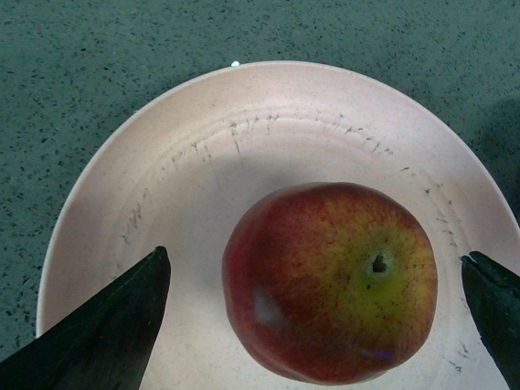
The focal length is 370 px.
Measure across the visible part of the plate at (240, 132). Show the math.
Real size ≈ 21.6 cm
Edge pixels: (54, 230), (518, 230)
Apparent size = 518 − 54 = 464 px
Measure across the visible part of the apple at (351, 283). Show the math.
Real size ≈ 7.4 cm
Edge pixels: (223, 283), (437, 283)
Apparent size = 437 − 223 = 214 px
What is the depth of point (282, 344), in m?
0.108
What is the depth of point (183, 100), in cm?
18.2
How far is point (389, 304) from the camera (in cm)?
11.2
